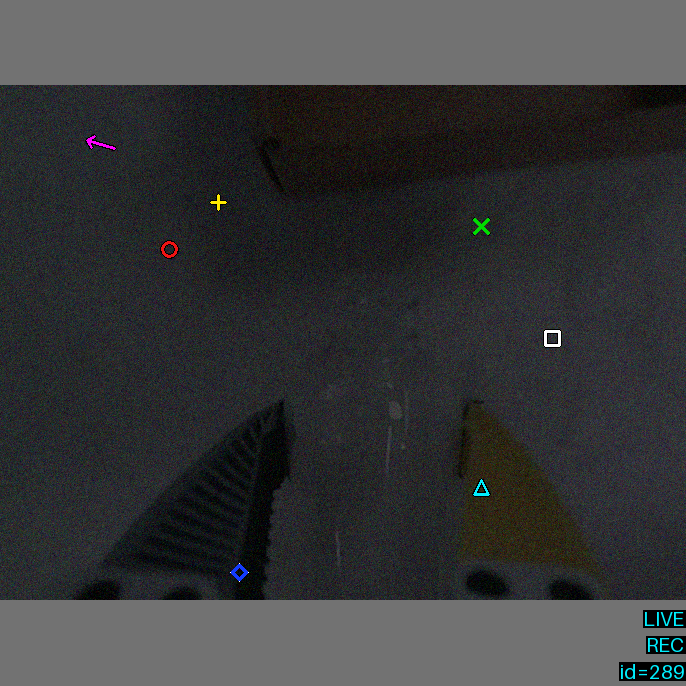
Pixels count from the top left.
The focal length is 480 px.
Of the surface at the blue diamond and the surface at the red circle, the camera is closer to the surface at the blue diamond.
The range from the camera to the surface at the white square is 176 mm.
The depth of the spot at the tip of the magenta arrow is 176 mm.
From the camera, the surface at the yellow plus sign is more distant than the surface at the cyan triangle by 78 mm.
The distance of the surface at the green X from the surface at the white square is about 48 mm.
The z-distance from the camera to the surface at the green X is 172 mm.
